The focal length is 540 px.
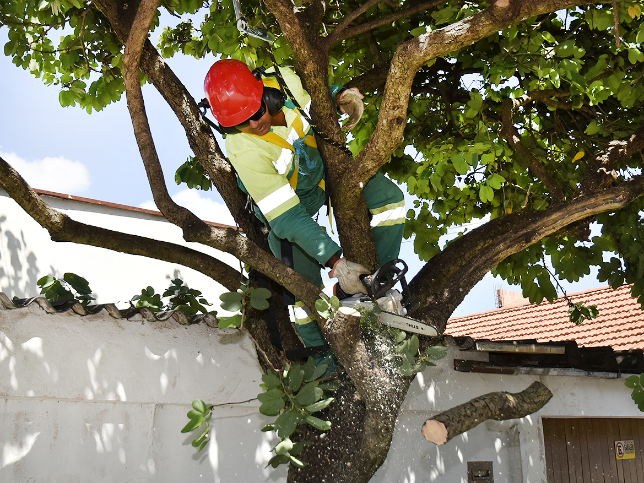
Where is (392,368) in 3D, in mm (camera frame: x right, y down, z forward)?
(356, 642, 2736)

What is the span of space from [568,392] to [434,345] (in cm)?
334

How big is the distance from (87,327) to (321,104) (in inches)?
86.7

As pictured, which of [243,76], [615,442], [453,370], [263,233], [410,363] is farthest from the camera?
[615,442]

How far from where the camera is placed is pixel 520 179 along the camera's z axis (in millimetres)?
5368

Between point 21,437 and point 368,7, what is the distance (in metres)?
3.47

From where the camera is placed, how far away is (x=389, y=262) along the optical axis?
280 centimetres

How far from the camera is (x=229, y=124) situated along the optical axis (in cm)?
318

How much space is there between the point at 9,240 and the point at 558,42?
21.2 feet

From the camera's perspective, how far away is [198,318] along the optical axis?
4.12 meters

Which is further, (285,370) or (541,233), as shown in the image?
(541,233)

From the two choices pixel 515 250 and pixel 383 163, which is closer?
pixel 383 163

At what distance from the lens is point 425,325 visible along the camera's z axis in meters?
2.86

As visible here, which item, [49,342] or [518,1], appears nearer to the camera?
[518,1]

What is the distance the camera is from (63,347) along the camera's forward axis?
142 inches

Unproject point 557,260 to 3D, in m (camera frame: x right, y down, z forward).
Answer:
(2.28, 0.18, 5.25)

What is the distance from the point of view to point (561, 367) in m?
5.39

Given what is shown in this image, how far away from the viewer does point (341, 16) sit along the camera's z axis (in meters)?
4.90

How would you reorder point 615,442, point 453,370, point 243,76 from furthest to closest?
point 615,442 → point 453,370 → point 243,76

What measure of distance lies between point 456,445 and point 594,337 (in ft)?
15.3

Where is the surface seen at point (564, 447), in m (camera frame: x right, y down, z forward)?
(2.67, 2.27, 5.96)

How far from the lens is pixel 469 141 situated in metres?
4.20

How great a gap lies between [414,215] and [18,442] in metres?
3.81
